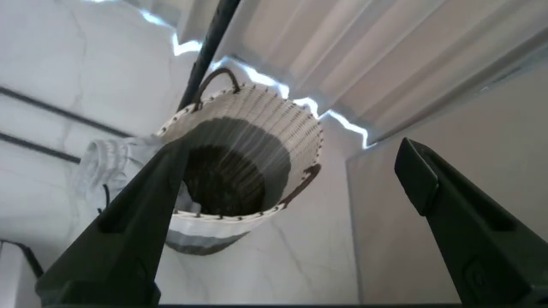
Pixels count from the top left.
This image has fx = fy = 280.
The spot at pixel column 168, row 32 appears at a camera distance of 127.8 cm.
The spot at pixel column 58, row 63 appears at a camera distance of 96.5 cm.
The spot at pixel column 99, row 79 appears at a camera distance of 101.2 cm.
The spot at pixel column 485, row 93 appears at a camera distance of 104.3 cm.
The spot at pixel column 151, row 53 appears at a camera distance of 118.1 cm.
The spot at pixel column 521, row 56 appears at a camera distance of 116.5 cm.
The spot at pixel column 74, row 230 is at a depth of 76.2 cm.
